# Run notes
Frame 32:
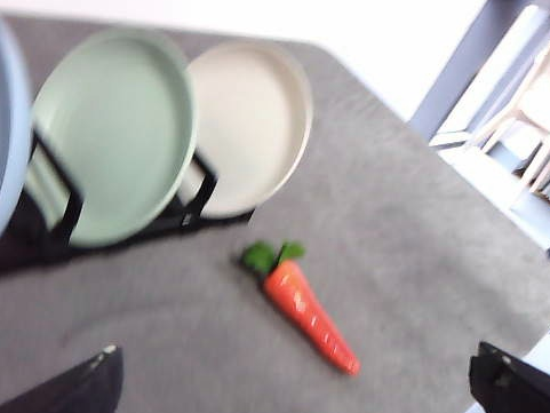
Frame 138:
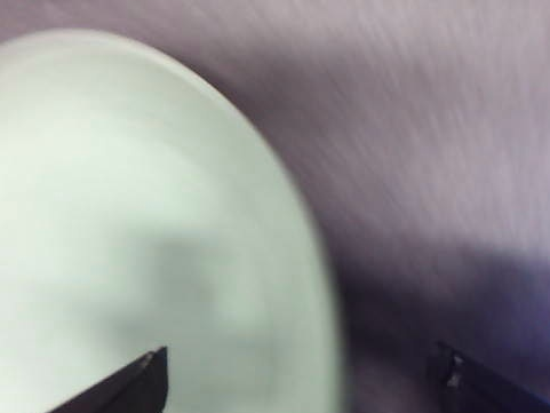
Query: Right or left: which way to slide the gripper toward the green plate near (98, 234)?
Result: left
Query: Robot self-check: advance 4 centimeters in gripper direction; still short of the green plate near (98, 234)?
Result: yes
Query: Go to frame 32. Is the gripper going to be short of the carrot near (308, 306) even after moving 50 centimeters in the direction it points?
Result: no
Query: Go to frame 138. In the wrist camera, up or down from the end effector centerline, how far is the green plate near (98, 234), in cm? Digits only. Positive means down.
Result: -1.5
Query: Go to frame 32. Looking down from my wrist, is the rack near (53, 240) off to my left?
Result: yes
